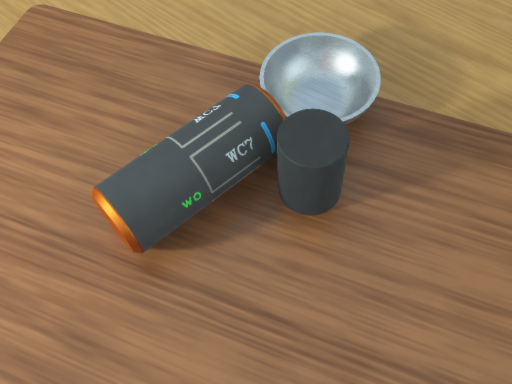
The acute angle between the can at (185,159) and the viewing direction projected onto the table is 55°.
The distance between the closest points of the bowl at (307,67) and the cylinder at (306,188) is 12 mm.
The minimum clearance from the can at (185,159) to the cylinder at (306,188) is 5 mm.
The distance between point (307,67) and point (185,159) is 147 mm.
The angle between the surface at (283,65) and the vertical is 33°.
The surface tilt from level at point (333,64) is 47°.
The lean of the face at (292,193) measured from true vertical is 0°.
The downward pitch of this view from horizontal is 60°.
